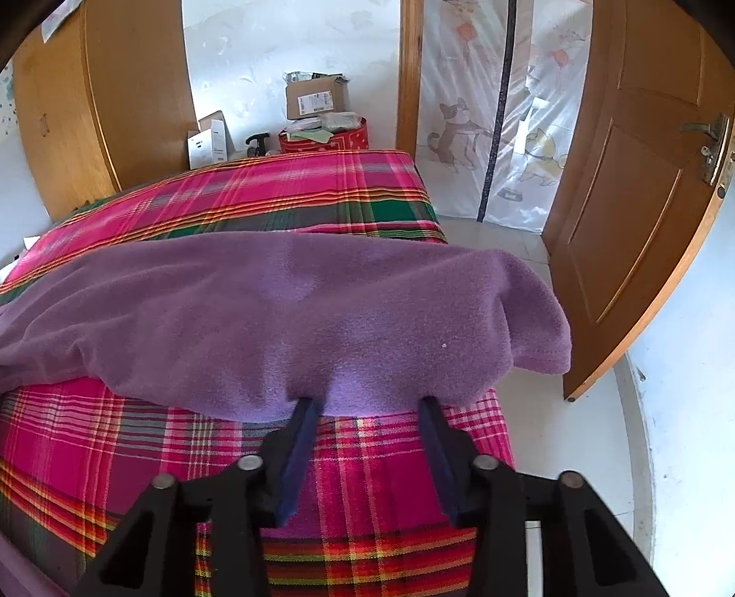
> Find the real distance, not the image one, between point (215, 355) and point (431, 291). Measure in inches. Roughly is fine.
4
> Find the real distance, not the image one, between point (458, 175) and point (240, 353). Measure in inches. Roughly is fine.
61
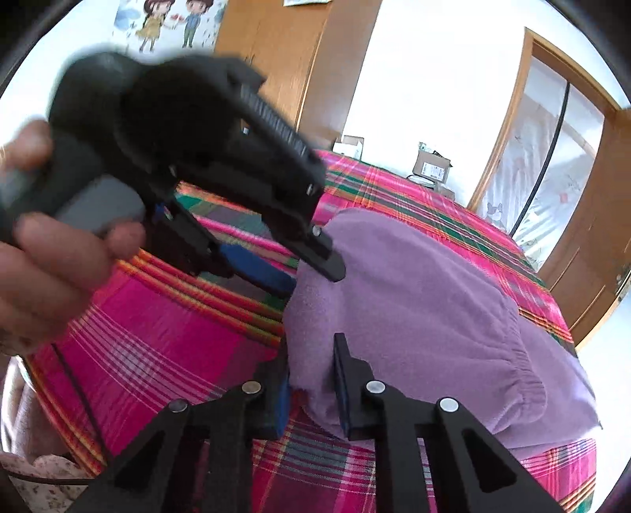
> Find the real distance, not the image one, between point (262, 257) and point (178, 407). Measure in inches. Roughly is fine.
6
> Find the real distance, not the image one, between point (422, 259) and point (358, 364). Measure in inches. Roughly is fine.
5
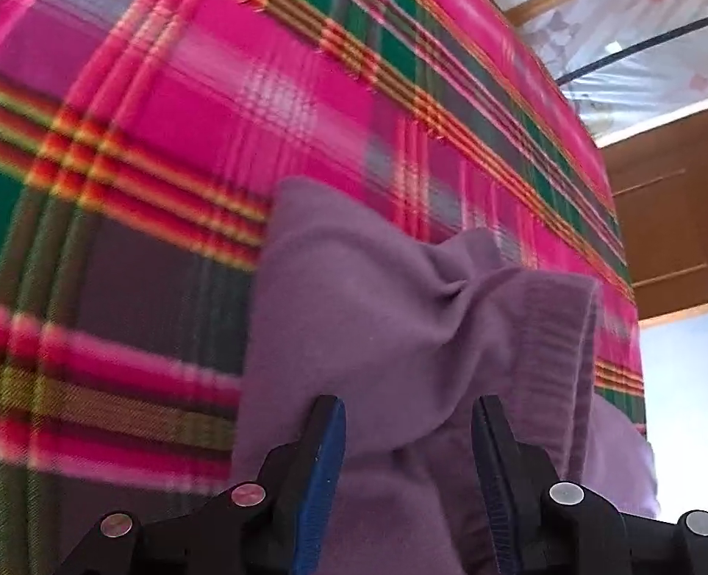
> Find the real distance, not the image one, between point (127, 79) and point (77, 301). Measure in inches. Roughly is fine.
3
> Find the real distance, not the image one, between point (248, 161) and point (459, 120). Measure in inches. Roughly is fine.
8
